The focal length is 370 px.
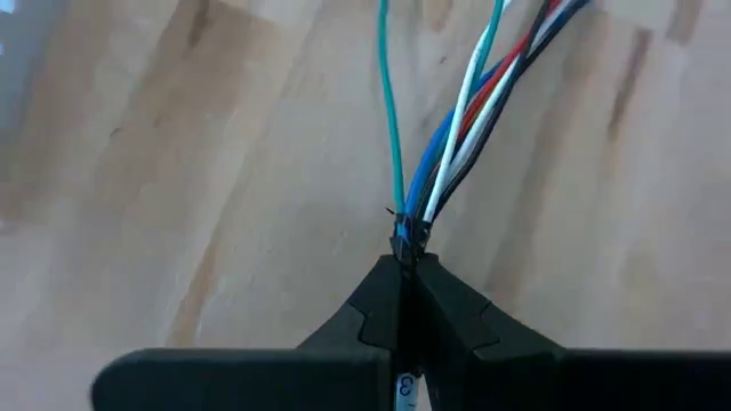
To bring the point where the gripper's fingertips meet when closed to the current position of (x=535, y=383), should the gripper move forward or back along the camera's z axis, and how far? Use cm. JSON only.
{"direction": "back", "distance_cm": 7.0}

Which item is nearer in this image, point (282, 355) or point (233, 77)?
point (282, 355)

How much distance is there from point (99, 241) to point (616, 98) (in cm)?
19.2

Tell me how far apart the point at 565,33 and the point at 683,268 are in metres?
0.101

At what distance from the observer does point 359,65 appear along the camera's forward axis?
133mm

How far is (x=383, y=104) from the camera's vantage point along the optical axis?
0.435ft

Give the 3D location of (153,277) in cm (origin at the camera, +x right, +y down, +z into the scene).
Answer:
(-6.9, 2.2, 11.8)

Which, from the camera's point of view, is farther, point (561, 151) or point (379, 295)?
point (561, 151)

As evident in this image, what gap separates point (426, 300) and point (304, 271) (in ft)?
0.177

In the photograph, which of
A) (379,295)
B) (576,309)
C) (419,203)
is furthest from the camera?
(576,309)

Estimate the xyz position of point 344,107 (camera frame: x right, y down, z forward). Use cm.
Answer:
(-0.9, -3.6, 13.1)

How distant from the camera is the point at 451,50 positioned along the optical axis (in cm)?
13.8

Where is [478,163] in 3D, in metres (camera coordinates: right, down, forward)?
(0.040, -0.016, 0.134)

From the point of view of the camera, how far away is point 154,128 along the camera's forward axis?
0.123 metres

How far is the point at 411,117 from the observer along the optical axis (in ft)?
0.437

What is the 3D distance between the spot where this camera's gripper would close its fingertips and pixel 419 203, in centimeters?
2.1

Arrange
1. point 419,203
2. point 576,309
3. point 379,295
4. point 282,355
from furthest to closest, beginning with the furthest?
point 576,309, point 419,203, point 379,295, point 282,355

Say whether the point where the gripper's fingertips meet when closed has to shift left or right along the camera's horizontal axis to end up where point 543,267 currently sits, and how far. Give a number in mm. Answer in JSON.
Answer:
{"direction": "right", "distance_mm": 53}

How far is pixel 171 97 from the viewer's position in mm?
125

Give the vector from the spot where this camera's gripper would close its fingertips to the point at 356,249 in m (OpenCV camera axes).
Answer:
(-0.014, -0.005, 0.017)

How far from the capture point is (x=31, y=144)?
0.389 ft

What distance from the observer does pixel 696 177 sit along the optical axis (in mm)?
143

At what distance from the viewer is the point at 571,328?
13.1 cm

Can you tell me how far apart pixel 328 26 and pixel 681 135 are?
0.143 meters

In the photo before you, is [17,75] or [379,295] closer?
[379,295]

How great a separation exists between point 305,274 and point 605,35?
149mm

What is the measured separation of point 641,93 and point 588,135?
3.0cm
